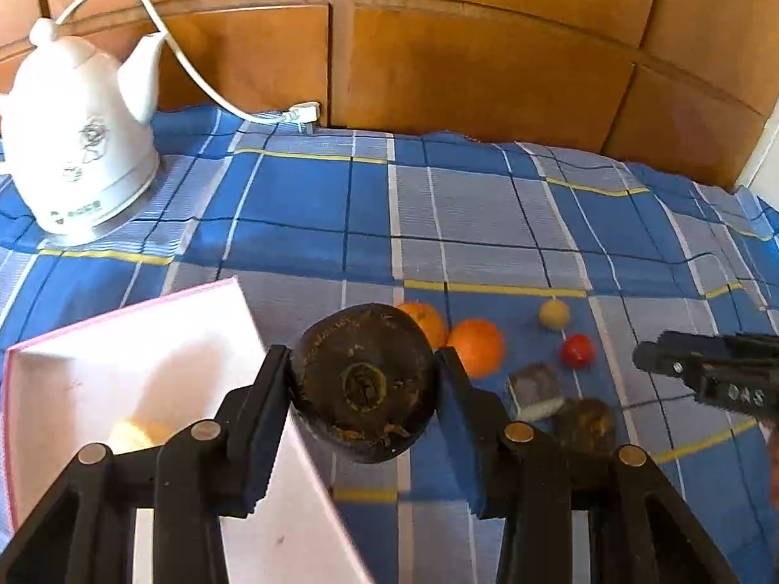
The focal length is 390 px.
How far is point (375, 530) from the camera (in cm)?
17.5
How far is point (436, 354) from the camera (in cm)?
11.0
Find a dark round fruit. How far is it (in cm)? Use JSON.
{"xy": [362, 388], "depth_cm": 10.0}
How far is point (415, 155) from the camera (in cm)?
41.4
